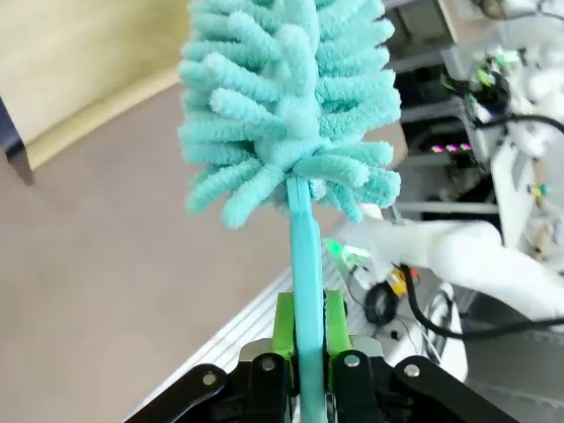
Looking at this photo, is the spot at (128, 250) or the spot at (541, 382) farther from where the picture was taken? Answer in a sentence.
It would be the spot at (541, 382).
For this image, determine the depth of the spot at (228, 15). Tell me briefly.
Somewhere near 12.9 cm.
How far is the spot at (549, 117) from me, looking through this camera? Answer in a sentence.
It's 65.3 cm away.
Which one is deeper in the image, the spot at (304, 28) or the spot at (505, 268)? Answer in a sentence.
The spot at (505, 268), it's more distant.
